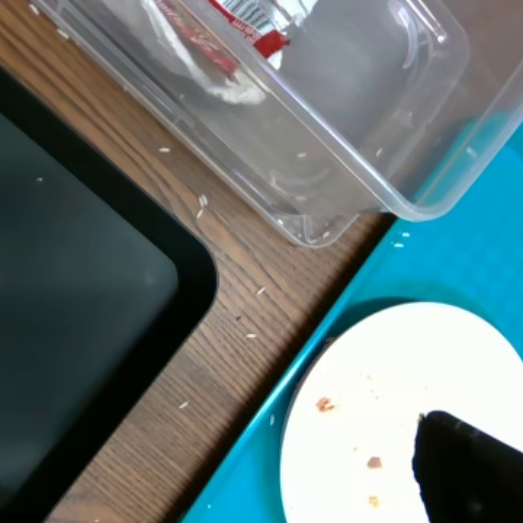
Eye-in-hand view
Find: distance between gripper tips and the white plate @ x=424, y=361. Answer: 10.0 inches
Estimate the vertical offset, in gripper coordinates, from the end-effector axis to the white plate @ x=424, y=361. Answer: 4.6 inches down
